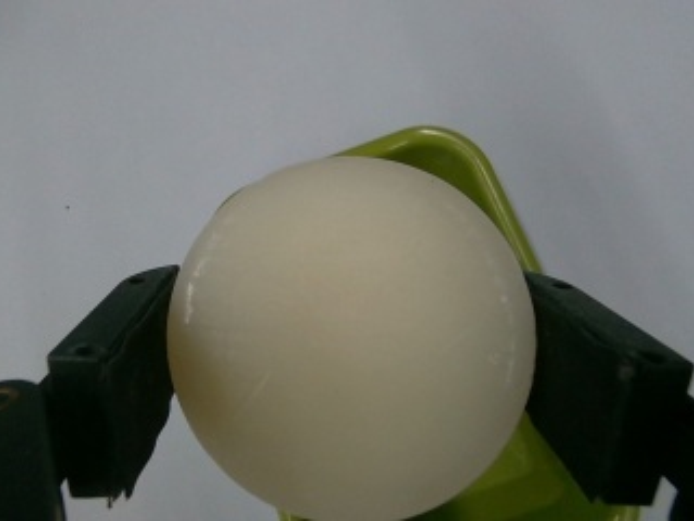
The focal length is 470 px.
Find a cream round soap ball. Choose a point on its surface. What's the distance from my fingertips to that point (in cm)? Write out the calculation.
Where the fingertips would meet: at (331, 287), depth ≈ 11.2 cm
Cream round soap ball: at (350, 326), depth ≈ 7.4 cm
Forward = object depth - fingertip depth = 7.4 - 11.2 = -3.8 cm
Right of the fingertips ≈ 0.0 cm
Down from the fingertips ≈ 0.4 cm
Distance = sqrt(forward^2 + right^2 + down^2) = sqrt((-3.8)^2 + 0.0^2 + 0.4^2) = 3.8 cm
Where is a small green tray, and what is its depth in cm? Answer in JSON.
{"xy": [525, 491], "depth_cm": 13.8}
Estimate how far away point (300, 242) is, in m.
0.077
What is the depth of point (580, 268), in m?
0.170
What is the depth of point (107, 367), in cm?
6.5
